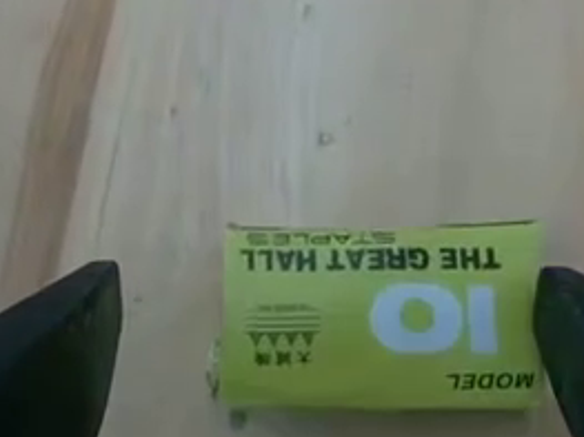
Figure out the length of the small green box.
4.5cm

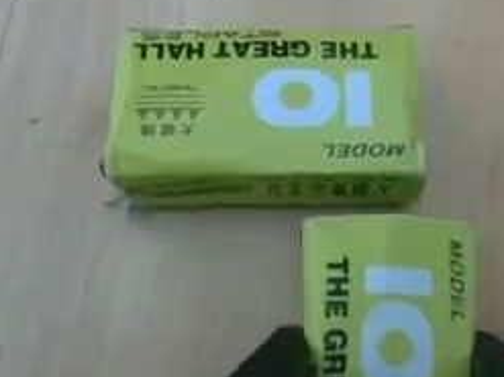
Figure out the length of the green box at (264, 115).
4.6cm

